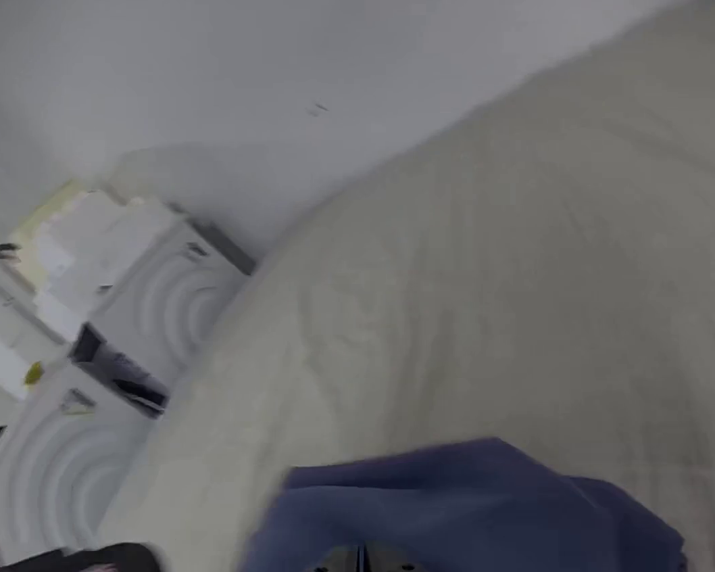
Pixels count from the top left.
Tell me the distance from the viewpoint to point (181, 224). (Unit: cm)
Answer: 132 centimeters
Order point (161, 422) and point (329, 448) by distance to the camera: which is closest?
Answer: Point (329, 448)
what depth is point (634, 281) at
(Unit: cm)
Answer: 20 centimeters
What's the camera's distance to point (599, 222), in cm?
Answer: 26 centimeters
